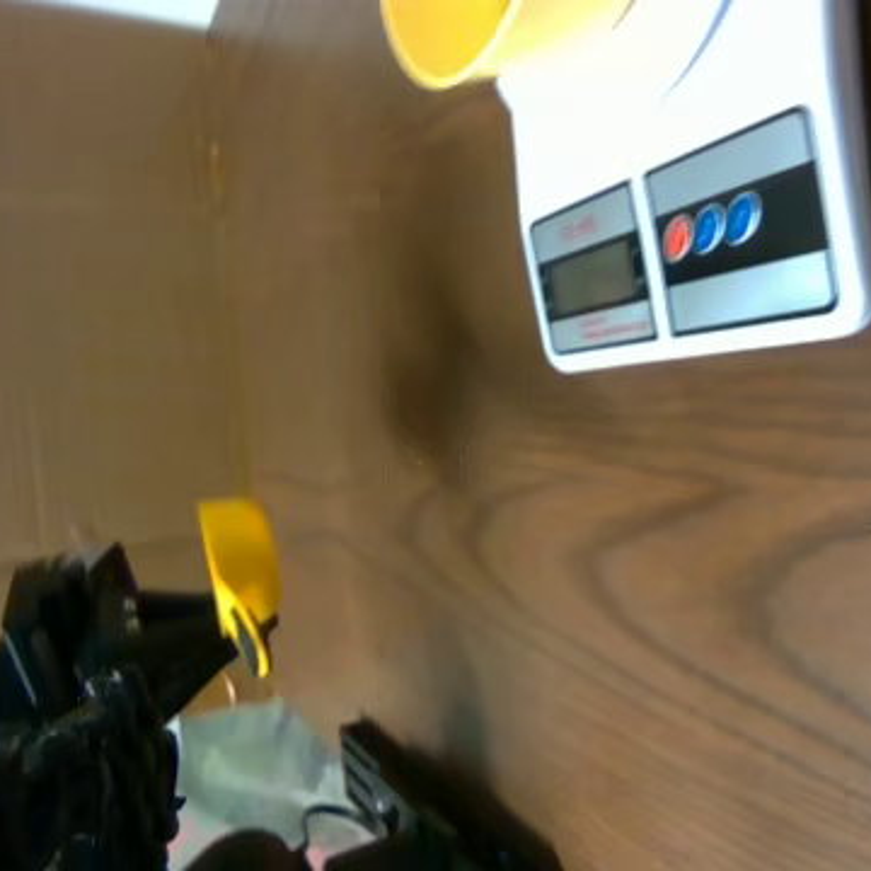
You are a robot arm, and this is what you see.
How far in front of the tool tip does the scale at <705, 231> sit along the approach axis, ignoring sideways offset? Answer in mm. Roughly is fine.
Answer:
about 174 mm
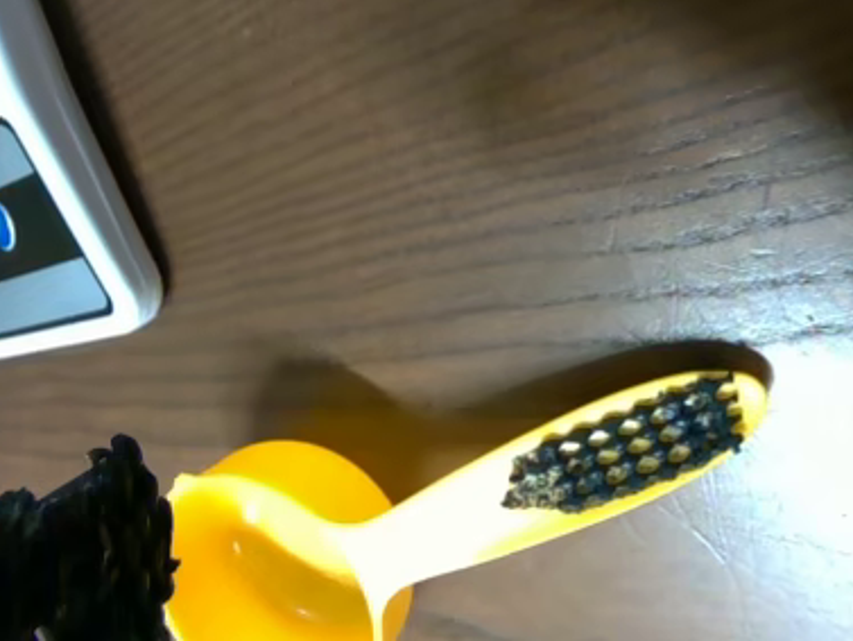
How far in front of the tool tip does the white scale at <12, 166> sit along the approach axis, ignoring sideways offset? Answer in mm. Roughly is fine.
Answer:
about 101 mm
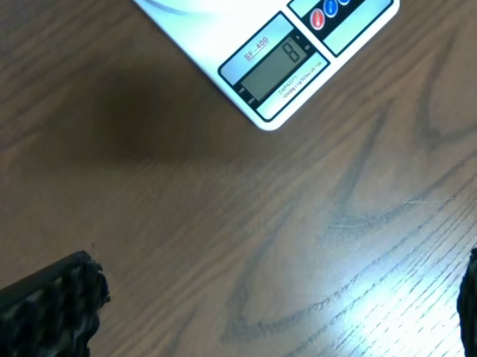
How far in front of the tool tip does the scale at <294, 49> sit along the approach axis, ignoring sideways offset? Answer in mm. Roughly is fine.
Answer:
about 222 mm
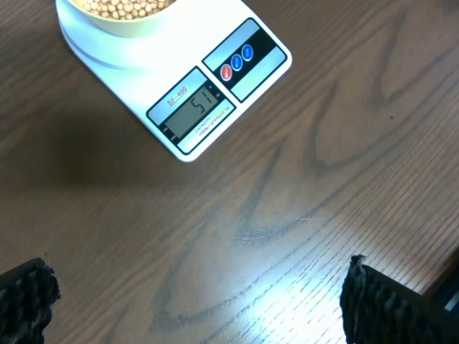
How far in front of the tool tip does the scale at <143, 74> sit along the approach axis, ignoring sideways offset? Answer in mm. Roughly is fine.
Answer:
about 228 mm
